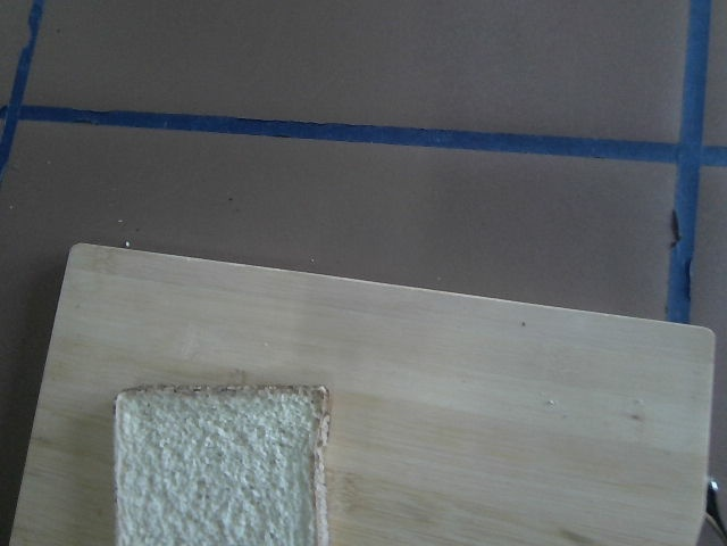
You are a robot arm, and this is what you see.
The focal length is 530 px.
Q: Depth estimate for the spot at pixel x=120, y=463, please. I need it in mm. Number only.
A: 265
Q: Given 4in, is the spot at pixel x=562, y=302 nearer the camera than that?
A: No.
